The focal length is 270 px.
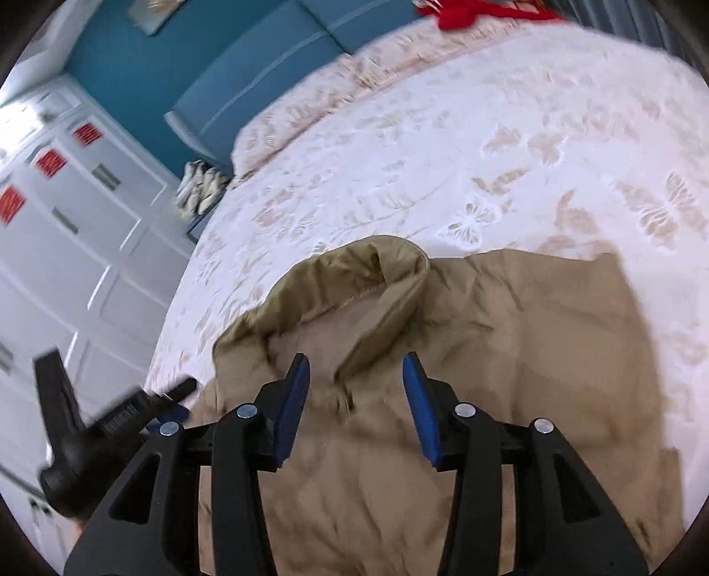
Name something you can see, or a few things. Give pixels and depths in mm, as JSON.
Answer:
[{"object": "collar", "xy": [346, 284], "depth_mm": 247}]

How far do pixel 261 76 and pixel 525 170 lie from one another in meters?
1.338

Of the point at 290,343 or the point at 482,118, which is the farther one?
the point at 482,118

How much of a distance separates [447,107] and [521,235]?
0.366m

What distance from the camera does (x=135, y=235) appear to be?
1.178 m

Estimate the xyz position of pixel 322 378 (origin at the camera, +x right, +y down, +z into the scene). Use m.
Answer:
(-0.027, 0.077, 0.220)

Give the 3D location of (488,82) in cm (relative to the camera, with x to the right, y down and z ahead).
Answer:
(27.7, -42.4, 39.4)

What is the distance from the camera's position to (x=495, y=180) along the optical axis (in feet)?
0.826

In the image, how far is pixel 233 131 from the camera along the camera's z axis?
3.797 feet

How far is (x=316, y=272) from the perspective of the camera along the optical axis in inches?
9.48

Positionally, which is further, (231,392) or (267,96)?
(267,96)

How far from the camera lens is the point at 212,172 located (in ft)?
4.427

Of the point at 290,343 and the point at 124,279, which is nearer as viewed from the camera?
the point at 290,343

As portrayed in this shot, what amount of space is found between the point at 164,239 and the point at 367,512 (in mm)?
1769

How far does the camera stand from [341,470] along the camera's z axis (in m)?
0.163

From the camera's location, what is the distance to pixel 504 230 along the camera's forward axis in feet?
0.709

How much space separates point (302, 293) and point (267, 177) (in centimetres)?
69.0

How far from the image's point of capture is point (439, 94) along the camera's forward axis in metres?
0.469
